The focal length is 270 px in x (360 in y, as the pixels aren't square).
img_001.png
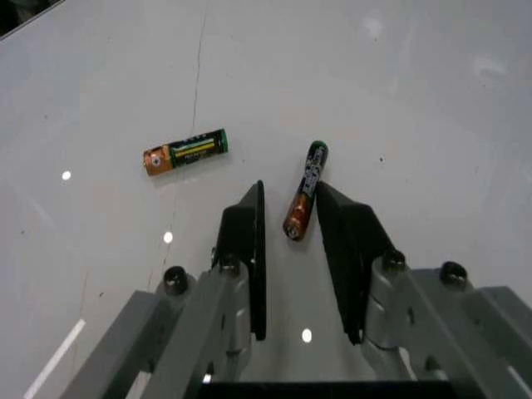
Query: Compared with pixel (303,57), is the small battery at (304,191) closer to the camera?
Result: yes
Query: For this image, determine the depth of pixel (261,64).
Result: 7 in
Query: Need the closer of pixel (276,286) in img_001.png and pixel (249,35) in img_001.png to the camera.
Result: pixel (276,286) in img_001.png
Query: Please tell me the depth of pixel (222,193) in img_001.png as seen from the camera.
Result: 5 in
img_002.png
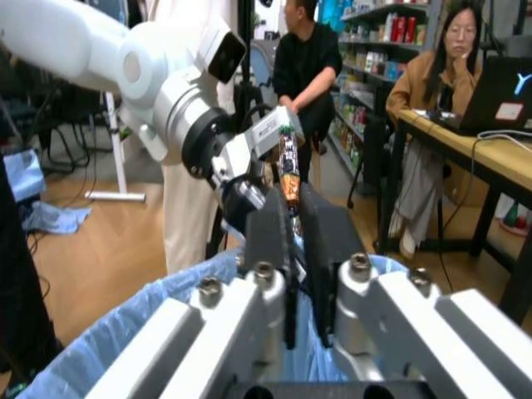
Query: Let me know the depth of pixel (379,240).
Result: 72 in
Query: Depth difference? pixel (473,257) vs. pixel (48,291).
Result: 13 in
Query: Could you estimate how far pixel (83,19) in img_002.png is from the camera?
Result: 14 in
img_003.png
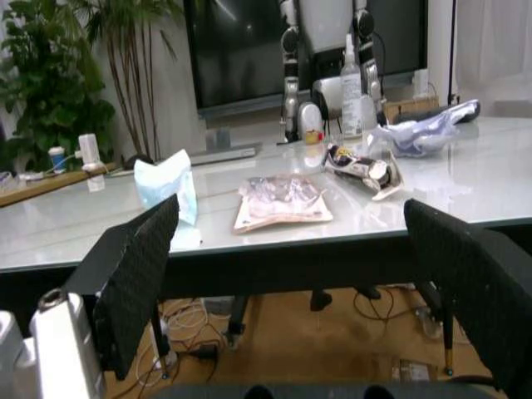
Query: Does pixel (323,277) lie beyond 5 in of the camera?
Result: yes
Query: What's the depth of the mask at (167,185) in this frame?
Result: 14 in
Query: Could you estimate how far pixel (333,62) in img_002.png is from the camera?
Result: 63 in
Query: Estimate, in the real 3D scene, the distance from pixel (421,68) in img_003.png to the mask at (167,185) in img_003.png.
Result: 96 in
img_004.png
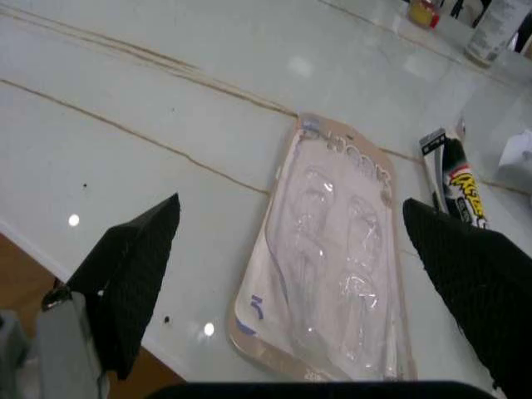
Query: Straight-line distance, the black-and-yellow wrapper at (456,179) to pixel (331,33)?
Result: 10 in
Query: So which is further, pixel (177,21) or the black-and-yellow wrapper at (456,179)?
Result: pixel (177,21)
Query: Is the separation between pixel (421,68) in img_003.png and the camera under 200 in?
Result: yes
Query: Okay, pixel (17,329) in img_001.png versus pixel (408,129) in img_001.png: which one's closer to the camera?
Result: pixel (17,329) in img_001.png
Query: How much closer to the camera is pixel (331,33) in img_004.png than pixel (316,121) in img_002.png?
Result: 48 in
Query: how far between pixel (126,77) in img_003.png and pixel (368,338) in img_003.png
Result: 97 in
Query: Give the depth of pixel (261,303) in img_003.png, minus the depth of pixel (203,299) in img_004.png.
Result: 61 in
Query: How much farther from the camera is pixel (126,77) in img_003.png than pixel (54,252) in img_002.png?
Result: 23 in
